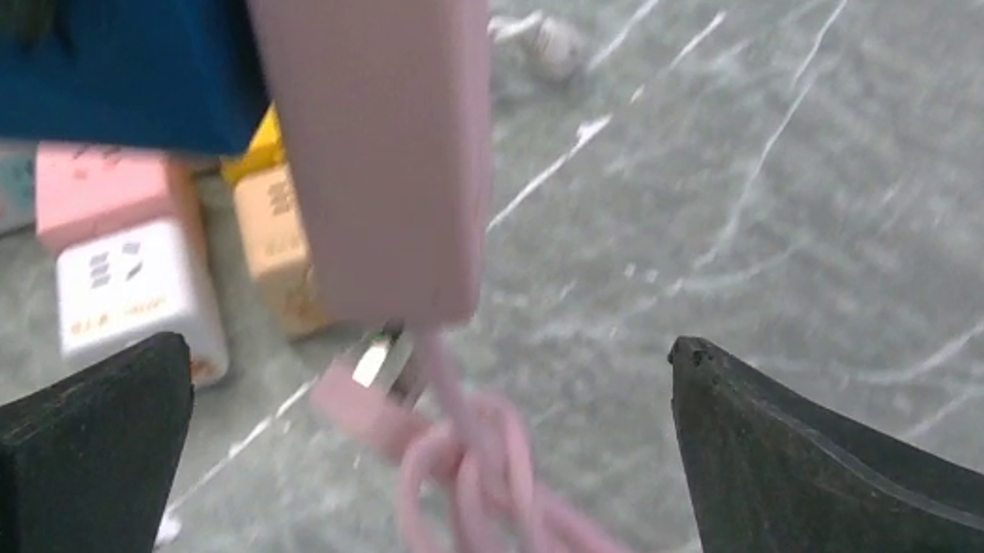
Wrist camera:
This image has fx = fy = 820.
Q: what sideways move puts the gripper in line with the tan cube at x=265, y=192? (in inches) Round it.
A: Left 3in
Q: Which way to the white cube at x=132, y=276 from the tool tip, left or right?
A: Left
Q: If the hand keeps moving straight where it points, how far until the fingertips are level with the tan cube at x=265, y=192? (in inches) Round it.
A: Approx. 7in
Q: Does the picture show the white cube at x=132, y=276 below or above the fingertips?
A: Above
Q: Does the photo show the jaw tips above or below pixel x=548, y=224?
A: Below
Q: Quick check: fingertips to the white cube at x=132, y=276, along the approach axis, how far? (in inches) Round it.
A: Approx. 5in
